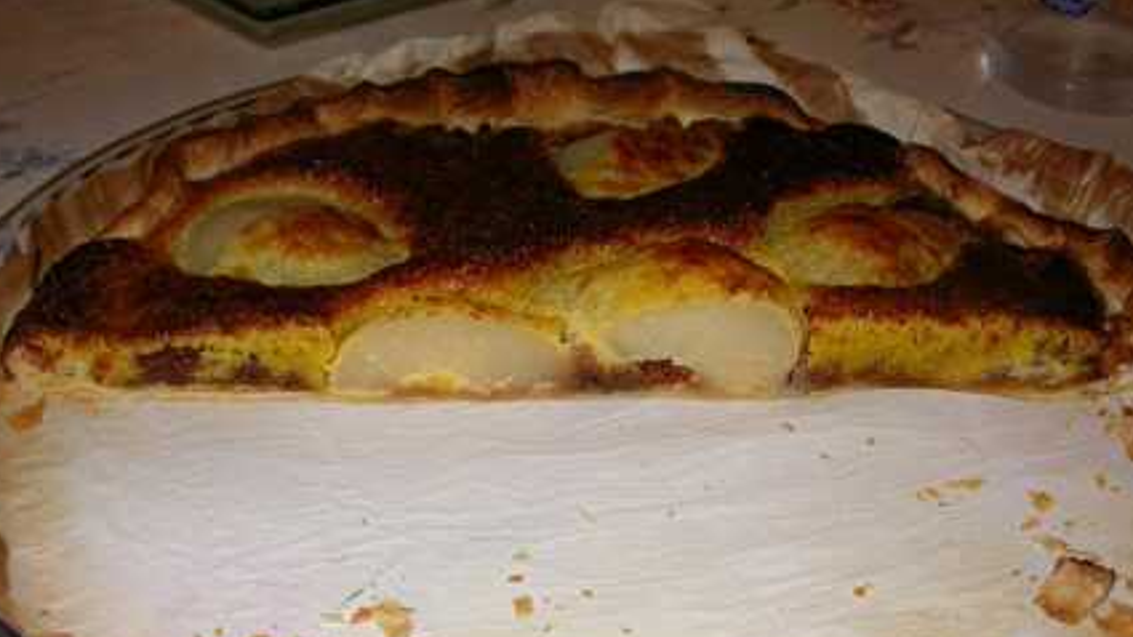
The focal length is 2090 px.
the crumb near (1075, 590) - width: 1.1 cm
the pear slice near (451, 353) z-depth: 42.7 cm
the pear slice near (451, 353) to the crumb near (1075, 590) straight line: 13.3 cm
